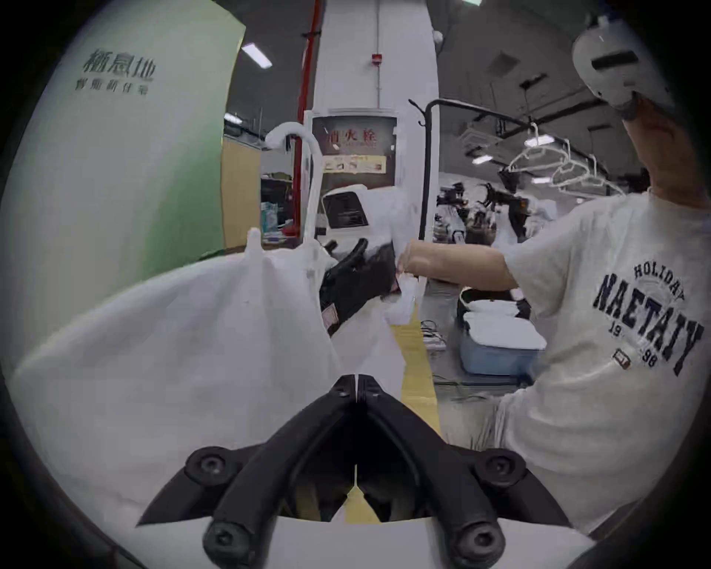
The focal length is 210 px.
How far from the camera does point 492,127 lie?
3.76 m

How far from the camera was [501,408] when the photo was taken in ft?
1.04

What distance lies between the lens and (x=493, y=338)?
114.1cm

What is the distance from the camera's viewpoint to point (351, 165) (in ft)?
4.10

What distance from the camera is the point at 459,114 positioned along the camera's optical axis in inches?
154.78

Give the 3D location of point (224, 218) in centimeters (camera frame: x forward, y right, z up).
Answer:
(79.7, -59.0, 30.0)

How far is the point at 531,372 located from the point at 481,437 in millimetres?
1299

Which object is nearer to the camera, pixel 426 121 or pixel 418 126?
pixel 426 121

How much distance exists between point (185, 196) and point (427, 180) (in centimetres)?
86.7

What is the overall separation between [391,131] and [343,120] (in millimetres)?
337

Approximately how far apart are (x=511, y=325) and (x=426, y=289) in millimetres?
1526

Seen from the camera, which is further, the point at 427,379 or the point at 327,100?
the point at 327,100

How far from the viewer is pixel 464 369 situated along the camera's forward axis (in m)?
1.32

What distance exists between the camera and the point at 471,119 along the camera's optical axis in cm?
393.8

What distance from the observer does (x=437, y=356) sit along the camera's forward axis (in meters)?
1.50

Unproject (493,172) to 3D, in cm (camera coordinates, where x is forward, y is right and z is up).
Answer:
(503.6, 426.3, 349.7)

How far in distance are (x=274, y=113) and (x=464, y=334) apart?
7.02 metres

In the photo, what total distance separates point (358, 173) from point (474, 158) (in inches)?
234.31

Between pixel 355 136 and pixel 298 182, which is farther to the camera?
pixel 298 182

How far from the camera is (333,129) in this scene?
3.819 ft

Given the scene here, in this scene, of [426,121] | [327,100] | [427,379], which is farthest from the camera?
[327,100]

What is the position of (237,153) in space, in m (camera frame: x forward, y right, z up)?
(0.822, -0.602, 0.668)

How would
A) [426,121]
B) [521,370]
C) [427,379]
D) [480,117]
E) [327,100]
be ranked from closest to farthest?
[427,379], [426,121], [521,370], [327,100], [480,117]
